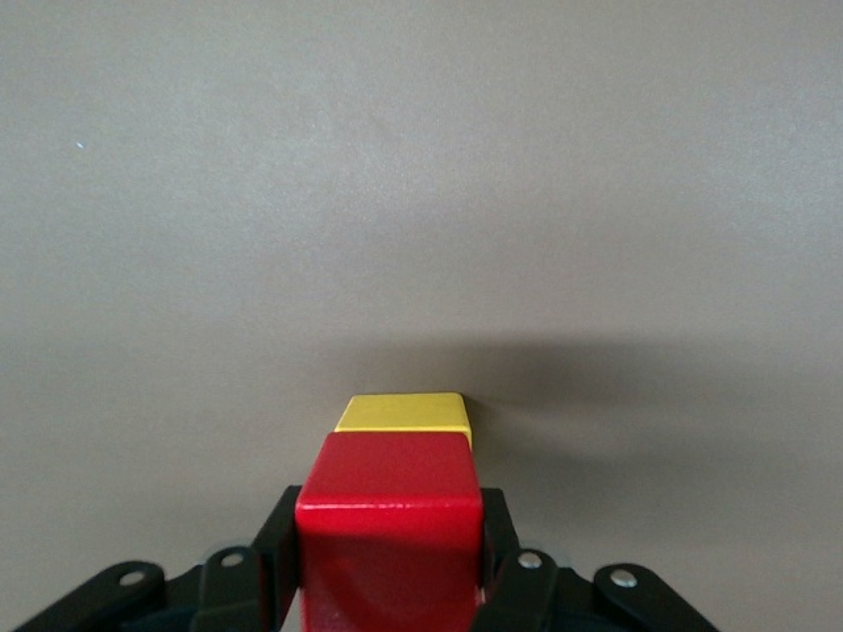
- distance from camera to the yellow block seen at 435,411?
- 20.2 centimeters from the camera.
